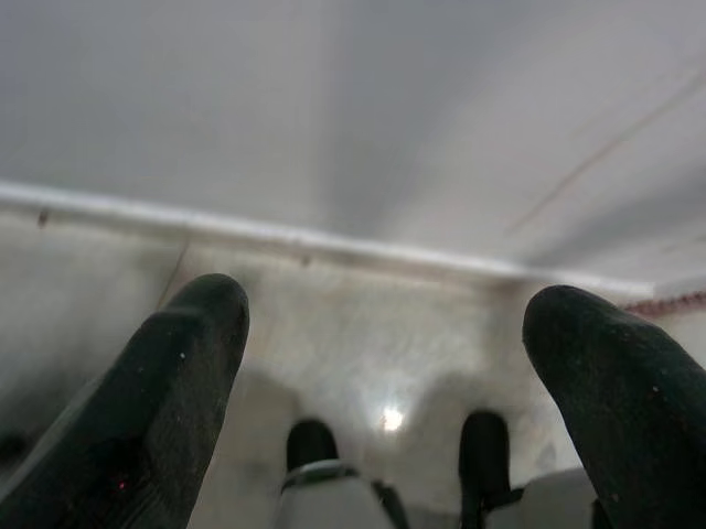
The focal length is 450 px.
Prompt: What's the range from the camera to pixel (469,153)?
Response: 33.0cm

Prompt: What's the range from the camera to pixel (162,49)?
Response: 25.6cm

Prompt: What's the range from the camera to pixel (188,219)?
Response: 57.4cm

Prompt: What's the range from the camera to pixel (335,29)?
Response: 22.4cm

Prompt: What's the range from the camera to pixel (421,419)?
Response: 66.4cm

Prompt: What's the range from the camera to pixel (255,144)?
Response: 35.9cm

